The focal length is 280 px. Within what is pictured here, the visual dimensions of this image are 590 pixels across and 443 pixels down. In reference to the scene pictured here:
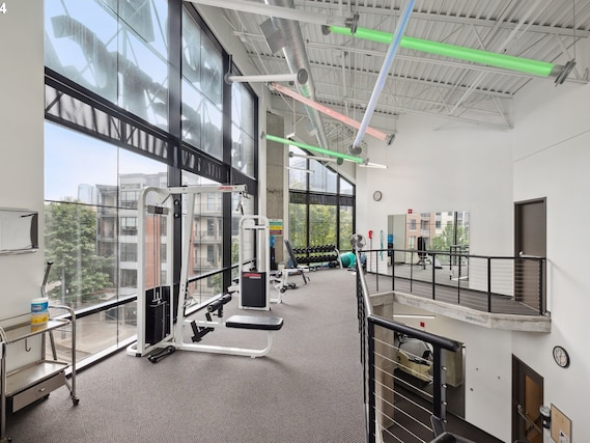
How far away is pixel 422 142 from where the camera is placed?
841 centimetres

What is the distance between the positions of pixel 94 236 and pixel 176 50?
3578mm

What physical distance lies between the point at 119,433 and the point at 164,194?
2.51 meters

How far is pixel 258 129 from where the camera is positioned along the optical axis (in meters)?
9.48

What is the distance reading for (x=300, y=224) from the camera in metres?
11.8

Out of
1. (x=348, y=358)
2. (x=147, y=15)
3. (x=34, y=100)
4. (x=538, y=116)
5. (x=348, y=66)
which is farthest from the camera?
(x=348, y=66)

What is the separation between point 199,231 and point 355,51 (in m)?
4.67

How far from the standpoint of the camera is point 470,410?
6.36m

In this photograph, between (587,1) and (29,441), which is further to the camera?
(587,1)

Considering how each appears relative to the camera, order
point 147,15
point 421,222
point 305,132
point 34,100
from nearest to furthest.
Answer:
1. point 34,100
2. point 147,15
3. point 421,222
4. point 305,132

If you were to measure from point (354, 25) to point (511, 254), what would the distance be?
588 cm

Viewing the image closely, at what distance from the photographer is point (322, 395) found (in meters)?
2.66

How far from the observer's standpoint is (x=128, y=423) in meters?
2.27

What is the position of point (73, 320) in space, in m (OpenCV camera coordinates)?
(-1.92, 0.85, 2.39)

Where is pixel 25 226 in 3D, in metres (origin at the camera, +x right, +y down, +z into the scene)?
(-2.36, 0.05, 2.42)

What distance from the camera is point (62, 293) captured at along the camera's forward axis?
3.03 metres

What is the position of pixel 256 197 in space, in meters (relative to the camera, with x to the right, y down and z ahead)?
(-1.32, -0.81, 9.56)

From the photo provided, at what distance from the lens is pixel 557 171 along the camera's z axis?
15.6 ft

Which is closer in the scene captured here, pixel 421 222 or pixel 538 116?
pixel 538 116

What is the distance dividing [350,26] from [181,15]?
3.75 m

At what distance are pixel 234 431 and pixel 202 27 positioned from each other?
7.13m

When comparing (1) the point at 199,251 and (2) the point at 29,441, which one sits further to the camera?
(1) the point at 199,251

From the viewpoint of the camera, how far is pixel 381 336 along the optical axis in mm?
5084
